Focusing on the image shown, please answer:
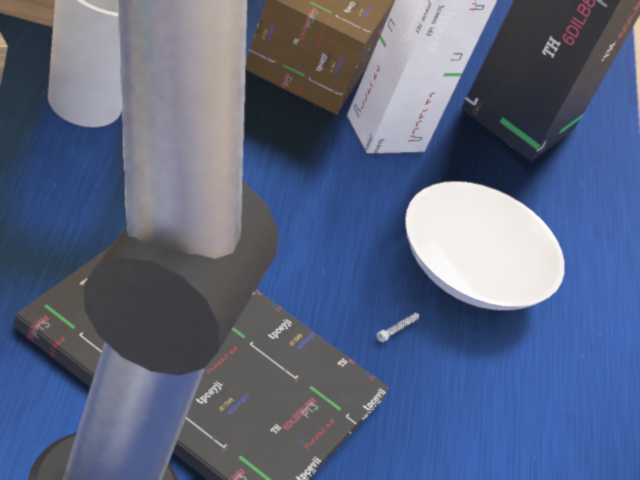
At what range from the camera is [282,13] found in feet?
2.982

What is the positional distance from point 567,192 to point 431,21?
18.4cm

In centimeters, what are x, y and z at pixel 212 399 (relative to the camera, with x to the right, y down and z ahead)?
(-5.7, 8.4, 72.4)

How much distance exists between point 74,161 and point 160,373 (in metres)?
0.317

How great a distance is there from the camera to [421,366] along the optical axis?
80.1 centimetres

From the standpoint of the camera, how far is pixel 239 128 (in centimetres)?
48.4

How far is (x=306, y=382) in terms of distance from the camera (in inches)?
29.61

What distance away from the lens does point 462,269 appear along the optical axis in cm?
86.5

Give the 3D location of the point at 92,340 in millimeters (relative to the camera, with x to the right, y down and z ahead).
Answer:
(-121, 53, 727)

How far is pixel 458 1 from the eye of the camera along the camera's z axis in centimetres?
84.5

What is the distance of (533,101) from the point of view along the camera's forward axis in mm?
950

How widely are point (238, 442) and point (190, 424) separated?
2.7cm

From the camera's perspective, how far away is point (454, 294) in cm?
82.6

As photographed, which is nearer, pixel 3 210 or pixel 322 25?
pixel 3 210

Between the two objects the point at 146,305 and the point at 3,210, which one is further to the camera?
the point at 3,210

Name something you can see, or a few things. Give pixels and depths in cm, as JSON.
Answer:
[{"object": "bolt", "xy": [397, 327], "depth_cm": 81.1}]

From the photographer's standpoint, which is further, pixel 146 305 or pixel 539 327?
pixel 539 327

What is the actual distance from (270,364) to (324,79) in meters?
0.251
